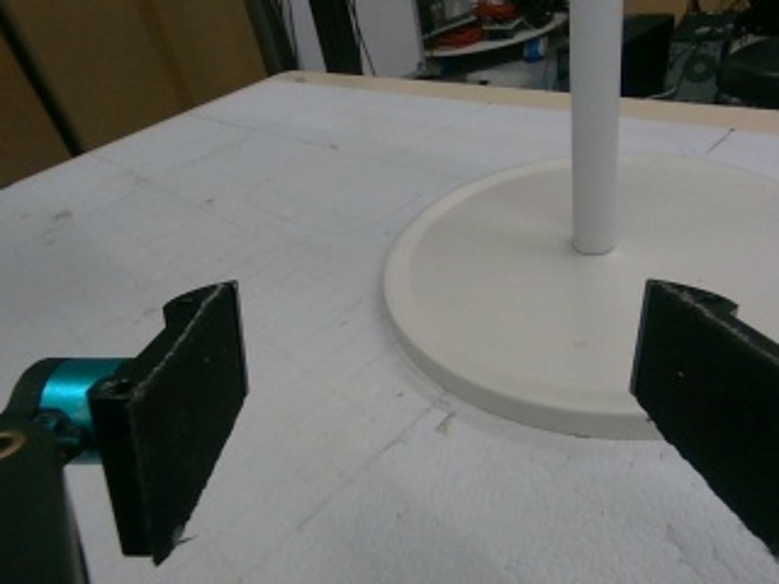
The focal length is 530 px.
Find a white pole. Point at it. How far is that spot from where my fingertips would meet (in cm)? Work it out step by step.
Where the fingertips would meet: pixel (425, 322), depth ≈ 11.2 cm
White pole: pixel (587, 164), depth ≈ 22.5 cm
Forward = object depth − fingertip depth = 22.5 − 11.2 = 11.3 cm
Right of the fingertips ≈ 7.8 cm
Down from the fingertips ≈ -6.1 cm
Straight-line distance = √(forward² + right² + down²) = √(11.3² + 7.8² + (-6.1)²) = 15.0 cm
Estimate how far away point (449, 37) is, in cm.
251.9
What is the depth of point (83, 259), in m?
0.392
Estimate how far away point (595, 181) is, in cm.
22.8
